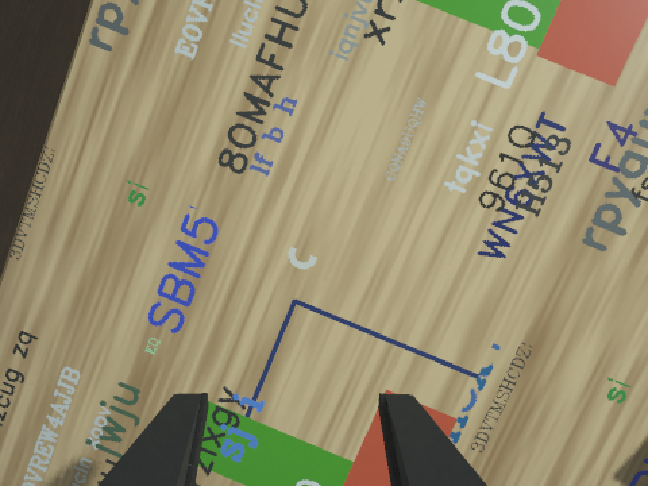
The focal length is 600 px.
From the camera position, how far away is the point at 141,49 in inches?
8.90

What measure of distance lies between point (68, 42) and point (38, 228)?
72.1 cm

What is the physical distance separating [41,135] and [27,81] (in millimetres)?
79

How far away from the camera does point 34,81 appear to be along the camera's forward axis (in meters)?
0.86

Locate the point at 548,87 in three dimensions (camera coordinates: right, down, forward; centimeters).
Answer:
(8.2, -5.7, 22.2)

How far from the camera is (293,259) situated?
23.4 cm

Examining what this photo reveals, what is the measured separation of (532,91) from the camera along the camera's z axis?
0.731 feet

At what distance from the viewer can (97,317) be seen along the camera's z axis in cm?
24.1

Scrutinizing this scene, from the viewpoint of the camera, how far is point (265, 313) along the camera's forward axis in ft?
0.78

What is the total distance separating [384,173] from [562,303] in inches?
3.30

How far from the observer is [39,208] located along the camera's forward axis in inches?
9.28

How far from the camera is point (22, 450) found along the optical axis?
0.820ft

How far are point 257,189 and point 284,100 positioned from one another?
0.116ft

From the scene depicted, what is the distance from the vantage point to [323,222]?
23.2 centimetres

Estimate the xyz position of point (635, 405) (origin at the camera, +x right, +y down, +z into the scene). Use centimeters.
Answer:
(12.0, 6.3, 23.7)

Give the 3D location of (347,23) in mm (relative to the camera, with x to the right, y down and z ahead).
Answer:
(9, -81, 222)

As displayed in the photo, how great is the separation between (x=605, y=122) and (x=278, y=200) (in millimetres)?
123

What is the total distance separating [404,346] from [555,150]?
93 millimetres
